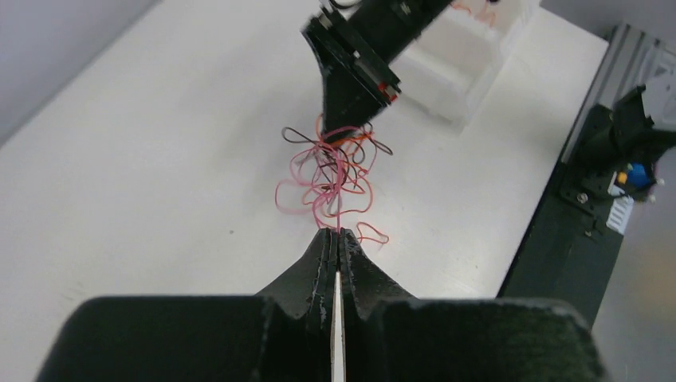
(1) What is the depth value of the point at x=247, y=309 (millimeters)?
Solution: 33 millimeters
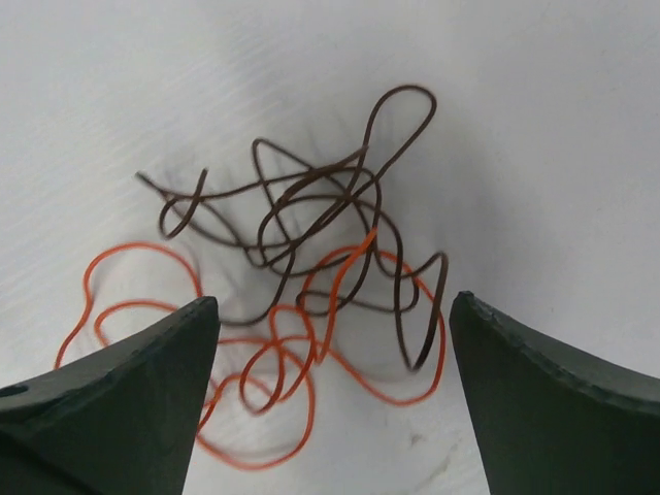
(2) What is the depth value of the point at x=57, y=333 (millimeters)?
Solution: 177 millimeters
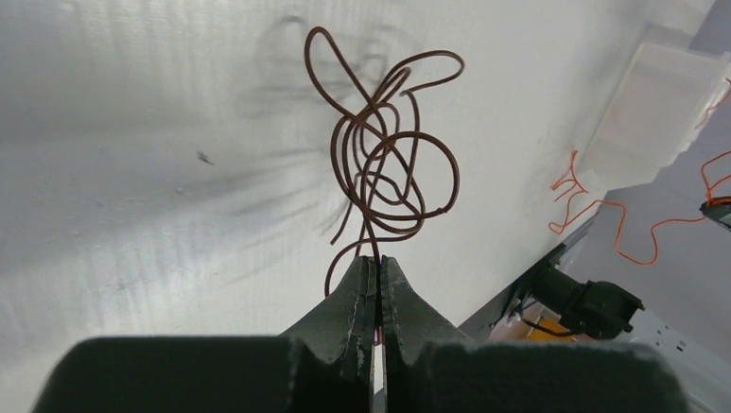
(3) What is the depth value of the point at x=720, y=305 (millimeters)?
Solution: 749 millimeters
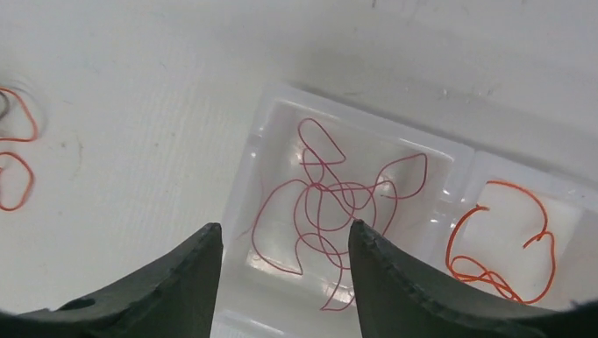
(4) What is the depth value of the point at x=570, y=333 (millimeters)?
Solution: 38 millimeters
